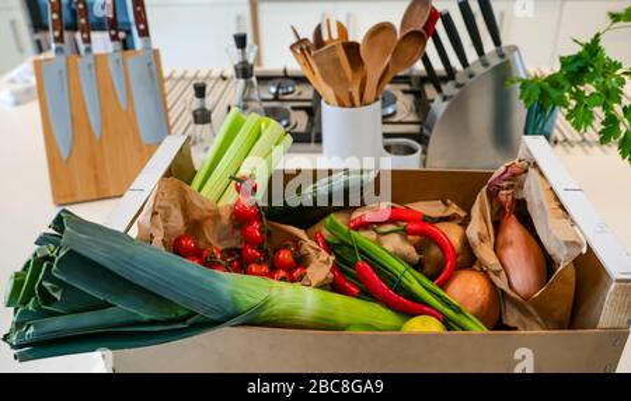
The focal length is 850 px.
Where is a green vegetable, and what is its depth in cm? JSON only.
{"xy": [407, 279], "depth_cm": 87.7}
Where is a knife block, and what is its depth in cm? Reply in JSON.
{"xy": [89, 150], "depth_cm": 123.7}
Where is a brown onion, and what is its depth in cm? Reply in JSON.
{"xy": [519, 254], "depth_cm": 88.2}
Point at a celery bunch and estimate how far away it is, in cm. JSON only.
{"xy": [240, 154], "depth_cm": 100.7}
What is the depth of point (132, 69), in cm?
121.9
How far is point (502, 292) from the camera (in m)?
0.88
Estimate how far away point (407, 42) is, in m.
1.08
